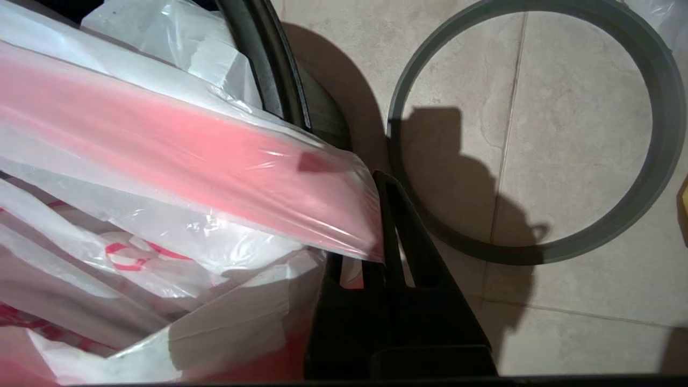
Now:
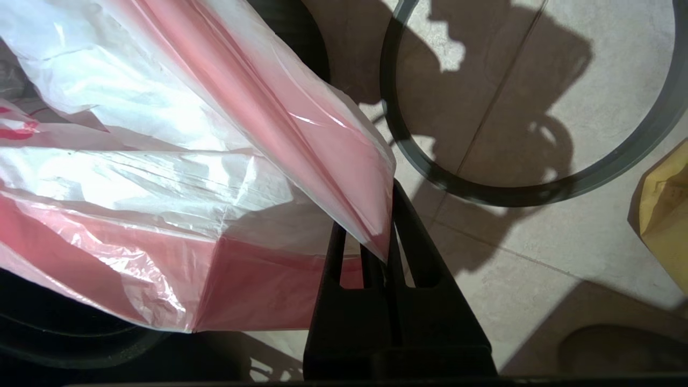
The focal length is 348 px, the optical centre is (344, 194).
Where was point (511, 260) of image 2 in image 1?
[583, 324]
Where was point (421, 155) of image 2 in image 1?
[448, 230]
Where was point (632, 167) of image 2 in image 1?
[662, 192]
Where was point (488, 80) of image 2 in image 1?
[491, 145]
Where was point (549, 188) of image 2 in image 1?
[590, 232]
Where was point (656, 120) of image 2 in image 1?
[662, 142]
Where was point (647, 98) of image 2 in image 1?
[643, 125]
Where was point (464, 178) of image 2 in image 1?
[499, 244]
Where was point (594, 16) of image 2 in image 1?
[564, 72]
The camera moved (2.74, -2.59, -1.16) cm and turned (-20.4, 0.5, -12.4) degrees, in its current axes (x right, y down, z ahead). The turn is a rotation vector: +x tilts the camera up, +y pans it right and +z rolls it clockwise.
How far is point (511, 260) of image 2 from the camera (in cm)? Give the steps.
In image 1: (583, 324)
Lens distortion: small
With the camera's turn undone = (583, 324) rotated by (20.4, -0.5, 12.4) degrees = (541, 238)
Disparity in x = 541 - 511 = 30 px
Pixels from centre = 541 - 344 = 197 px
Depth = (focal length × move right - pixels from centre × move ahead) / disparity = (348 × 2.74 - 197 × (-1.16)) / 30 = (953.52 - (-228.52)) / 30 = 1182.04 / 30 = 39.4 cm
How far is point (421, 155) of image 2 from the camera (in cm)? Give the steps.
In image 1: (448, 230)
Lens distortion: small
With the camera's turn undone = (448, 230) rotated by (20.4, -0.5, 12.4) degrees = (450, 127)
Disparity in x = 450 - 421 = 29 px
Pixels from centre = 450 - 344 = 106 px
Depth = (focal length × move right - pixels from centre × move ahead) / disparity = (348 × 2.74 - 106 × (-1.16)) / 29 = (953.52 - (-122.96)) / 29 = 1076.48 / 29 = 37.1 cm
